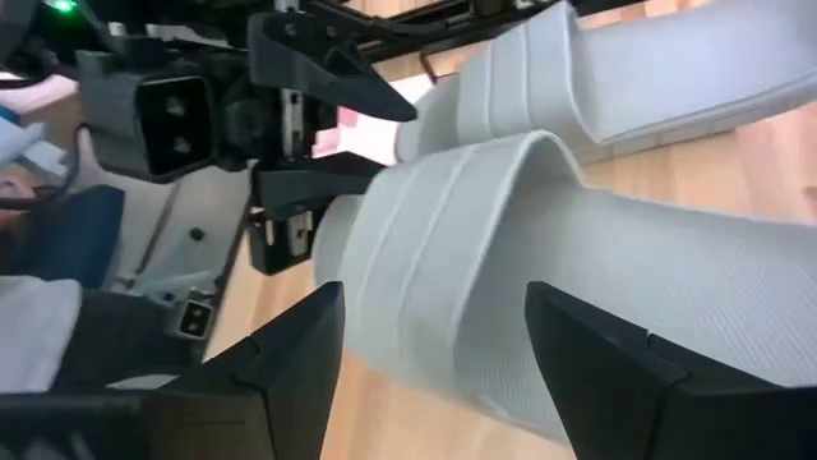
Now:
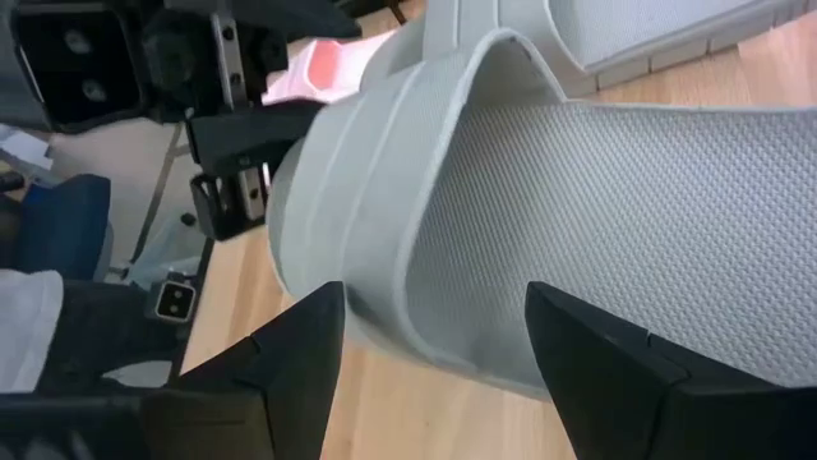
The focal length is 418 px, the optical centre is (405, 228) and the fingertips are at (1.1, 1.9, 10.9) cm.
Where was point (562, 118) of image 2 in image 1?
[584, 201]
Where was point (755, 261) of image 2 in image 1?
[747, 324]
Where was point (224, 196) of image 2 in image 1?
[270, 233]
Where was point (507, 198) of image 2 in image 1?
[540, 263]
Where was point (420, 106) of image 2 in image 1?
[472, 188]
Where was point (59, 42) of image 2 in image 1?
[161, 107]
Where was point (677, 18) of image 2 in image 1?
[683, 105]
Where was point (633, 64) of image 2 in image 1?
[644, 139]
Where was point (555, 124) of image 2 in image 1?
[579, 205]
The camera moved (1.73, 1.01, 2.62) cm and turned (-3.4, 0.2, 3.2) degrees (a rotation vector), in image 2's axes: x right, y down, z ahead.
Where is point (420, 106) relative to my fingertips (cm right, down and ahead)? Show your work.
Match in image 1: (472, 188)
Lens distortion: small
With the camera's turn undone = (472, 188) rotated by (3.4, -0.2, -3.2) degrees = (468, 159)
Parallax in y = 159 − 106 = 53 px
Pixels from centre = 159 − 228 = -69 px
Depth = (focal length × move down − pixels from centre × move ahead) ÷ parallax = (418 × 1.01 − (-69) × 2.62) ÷ 53 = (422.18 − (-180.78)) ÷ 53 = 602.96 ÷ 53 = 11.4 cm
Right of the camera = (x − centre x) × depth ÷ focal length = (420 − 405) × 11.4 ÷ 418 = 0.4 cm
Down from the camera = (y − centre y) × depth ÷ focal length = (106 − 228) × 11.4 ÷ 418 = -3.3 cm
Offset = (right, down, depth) − fingertips = (0.4, -3.3, 11.4) − (1.1, 1.9, 10.9) = (-0.7, -5.2, 0.5) cm
Would closing now pinch that exact spot? no
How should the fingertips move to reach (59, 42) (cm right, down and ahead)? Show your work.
Match in image 1: (161, 107)
Lens distortion: small
With the camera's turn undone = (161, 107) rotated by (3.4, -0.2, -3.2) degrees = (147, 94)
Parallax in x = 147 − 59 = 88 px
Pixels from centre = 147 − 405 = -258 px
Depth = (focal length × move right − pixels from centre × move ahead) ÷ parallax = (418 × 1.73 − (-258) × 2.62) ÷ 88 = (723.14 − (-675.96)) ÷ 88 = 1399.1 ÷ 88 = 15.9 cm
Right of the camera ≈ -13.4 cm
Down from the camera ≈ -7.1 cm
Offset = (right, down, depth) − fingertips = (-13.4, -7.1, 15.9) − (1.1, 1.9, 10.9) = (-14.5, -9.0, 5.0) cm
Would closing now pinch that exact spot? no
